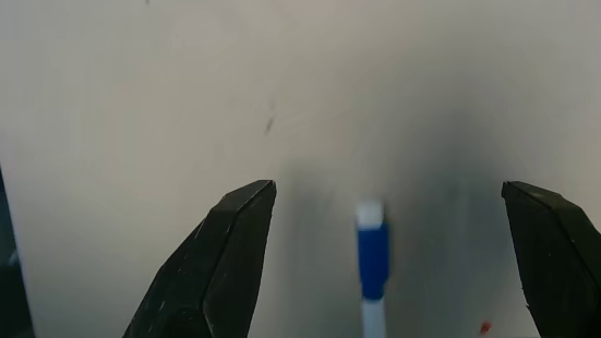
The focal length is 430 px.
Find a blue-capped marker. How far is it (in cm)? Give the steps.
Position in the image: (372, 227)
Endpoints: (360, 277), (387, 276)
Size in the image = sqrt((387 - 360)^2 + (277 - 276)^2) = 27 px
Physical size: about 1.1 cm
Depth = focal length * physical size / size in the image = 430 * 1.1 / 27 = 17.5 cm
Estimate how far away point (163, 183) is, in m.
0.16
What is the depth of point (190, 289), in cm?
7.8
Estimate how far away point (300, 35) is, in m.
0.15
